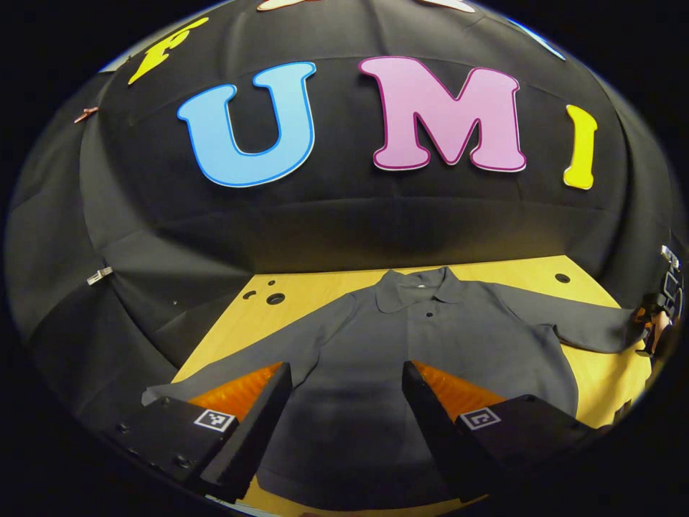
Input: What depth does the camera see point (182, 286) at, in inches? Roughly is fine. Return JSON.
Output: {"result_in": 24}
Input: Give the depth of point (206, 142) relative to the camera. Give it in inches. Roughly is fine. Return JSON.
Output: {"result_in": 15}
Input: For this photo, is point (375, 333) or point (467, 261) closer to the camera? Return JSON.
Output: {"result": "point (375, 333)"}
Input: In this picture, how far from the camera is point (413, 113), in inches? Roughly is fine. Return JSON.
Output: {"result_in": 14}
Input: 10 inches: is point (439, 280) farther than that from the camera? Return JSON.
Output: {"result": true}
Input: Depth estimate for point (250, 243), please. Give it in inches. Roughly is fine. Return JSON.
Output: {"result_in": 24}
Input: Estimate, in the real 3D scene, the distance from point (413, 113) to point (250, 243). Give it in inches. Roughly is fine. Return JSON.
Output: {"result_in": 21}
